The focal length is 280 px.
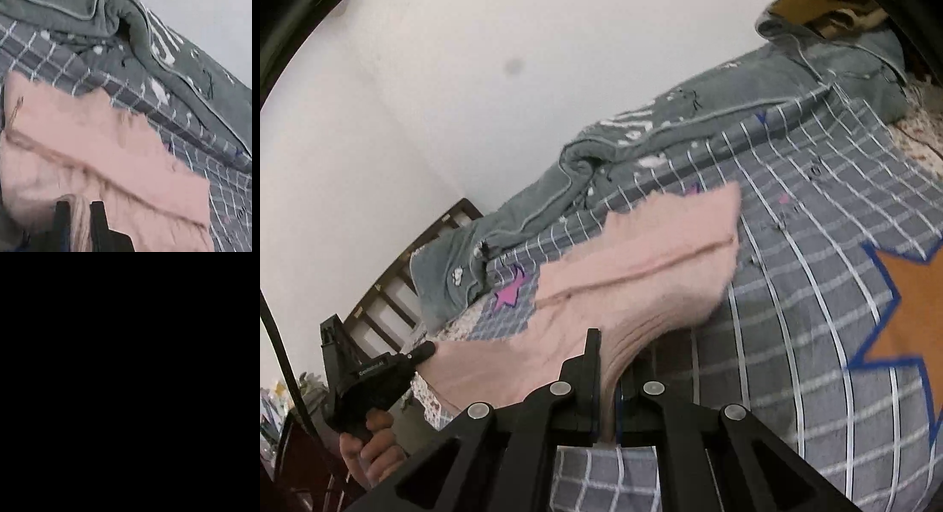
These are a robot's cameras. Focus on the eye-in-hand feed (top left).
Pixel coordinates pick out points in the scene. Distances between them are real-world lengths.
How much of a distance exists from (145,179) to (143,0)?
67.8cm

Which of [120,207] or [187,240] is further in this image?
[187,240]

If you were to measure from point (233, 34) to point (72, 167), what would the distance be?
2.812ft

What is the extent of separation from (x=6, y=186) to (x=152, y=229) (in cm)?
20.5

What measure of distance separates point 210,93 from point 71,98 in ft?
1.28

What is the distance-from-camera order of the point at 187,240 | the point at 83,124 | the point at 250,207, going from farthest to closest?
the point at 250,207, the point at 83,124, the point at 187,240

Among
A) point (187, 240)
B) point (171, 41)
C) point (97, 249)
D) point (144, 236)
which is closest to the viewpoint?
point (97, 249)

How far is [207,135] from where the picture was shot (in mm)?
648

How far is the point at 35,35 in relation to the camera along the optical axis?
1.557 ft

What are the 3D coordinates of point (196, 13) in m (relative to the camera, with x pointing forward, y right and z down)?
(0.907, 0.256, -0.386)

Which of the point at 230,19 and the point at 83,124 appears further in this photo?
the point at 230,19

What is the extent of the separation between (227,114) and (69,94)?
43.3 cm

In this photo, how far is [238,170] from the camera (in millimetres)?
729

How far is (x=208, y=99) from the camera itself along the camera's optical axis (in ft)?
2.27

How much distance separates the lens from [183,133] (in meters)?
0.64

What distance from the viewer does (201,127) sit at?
0.64 meters

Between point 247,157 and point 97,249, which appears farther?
point 247,157

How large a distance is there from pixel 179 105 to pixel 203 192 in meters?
0.22

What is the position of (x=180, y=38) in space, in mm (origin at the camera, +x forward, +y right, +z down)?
(806, 169, -261)

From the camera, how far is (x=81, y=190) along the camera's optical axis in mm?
327

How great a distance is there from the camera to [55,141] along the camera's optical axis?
34.3 cm

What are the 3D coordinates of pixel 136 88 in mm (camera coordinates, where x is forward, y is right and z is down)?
(580, 22, -77)

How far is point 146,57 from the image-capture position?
24.03 inches
